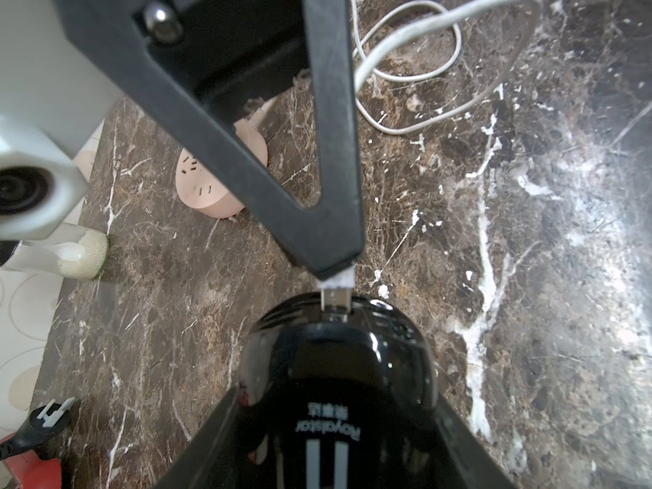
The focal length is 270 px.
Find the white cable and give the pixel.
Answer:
(397, 132)

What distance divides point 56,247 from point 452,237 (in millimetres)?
439

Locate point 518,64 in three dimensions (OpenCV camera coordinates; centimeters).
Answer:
(13.9, -12.2, 19.4)

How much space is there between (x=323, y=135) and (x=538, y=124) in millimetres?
190

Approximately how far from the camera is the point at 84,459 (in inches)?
11.97

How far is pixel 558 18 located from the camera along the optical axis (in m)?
0.189

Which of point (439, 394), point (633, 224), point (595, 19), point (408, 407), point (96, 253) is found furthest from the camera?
point (96, 253)

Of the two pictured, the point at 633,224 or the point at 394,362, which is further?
the point at 633,224

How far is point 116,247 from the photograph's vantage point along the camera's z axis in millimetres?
372

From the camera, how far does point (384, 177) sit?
220mm

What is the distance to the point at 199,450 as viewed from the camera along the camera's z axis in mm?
67

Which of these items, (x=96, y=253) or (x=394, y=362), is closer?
(x=394, y=362)

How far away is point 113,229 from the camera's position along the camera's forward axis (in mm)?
388

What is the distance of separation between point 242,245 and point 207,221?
61 millimetres

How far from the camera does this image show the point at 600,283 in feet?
0.484

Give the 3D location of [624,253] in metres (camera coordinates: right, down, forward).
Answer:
(0.163, 0.004, 0.146)

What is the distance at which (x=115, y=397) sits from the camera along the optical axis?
303 mm

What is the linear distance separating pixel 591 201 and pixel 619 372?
3.44 inches

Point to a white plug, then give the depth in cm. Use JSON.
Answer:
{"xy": [335, 283], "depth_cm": 7.2}
